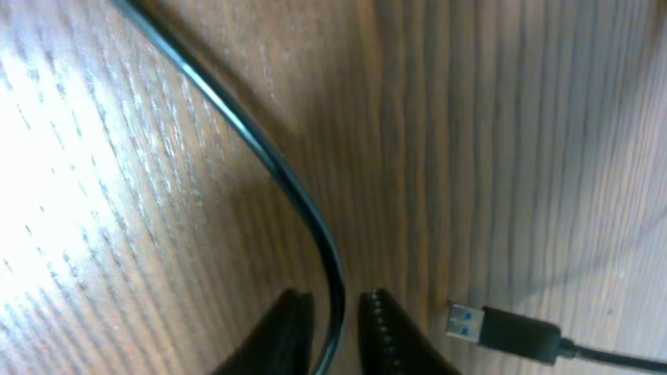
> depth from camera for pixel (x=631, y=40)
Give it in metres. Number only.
0.130
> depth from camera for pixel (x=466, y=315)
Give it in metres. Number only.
0.137
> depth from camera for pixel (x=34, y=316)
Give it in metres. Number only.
0.082
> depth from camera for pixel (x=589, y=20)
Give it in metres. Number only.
0.119
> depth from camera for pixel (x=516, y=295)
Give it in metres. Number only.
0.155
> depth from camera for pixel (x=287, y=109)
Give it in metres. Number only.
0.089
